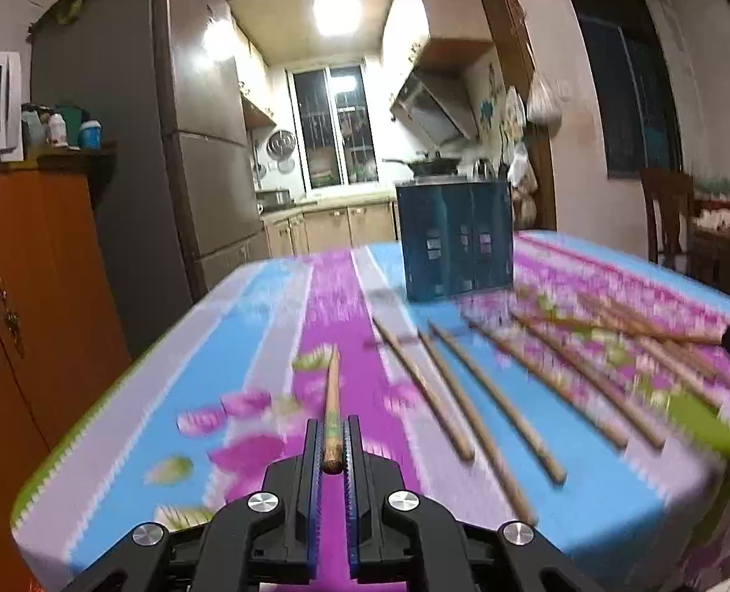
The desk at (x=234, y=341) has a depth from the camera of 39 centimeters.
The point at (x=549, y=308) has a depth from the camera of 38 centimeters.
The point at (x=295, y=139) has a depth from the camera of 349 centimeters.
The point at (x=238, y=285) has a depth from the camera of 66 centimeters.
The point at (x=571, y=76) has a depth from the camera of 141 centimeters.
